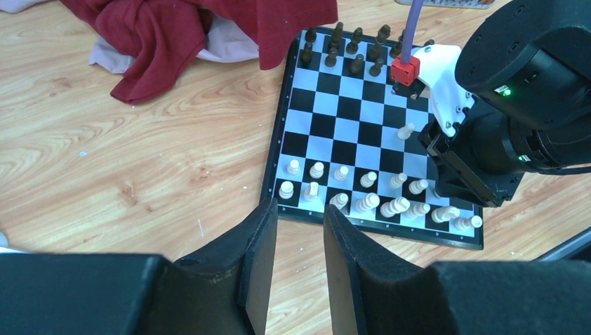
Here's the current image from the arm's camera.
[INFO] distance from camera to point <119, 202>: 14.2 in
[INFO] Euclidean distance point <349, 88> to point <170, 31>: 9.3 in
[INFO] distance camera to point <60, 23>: 16.7 in
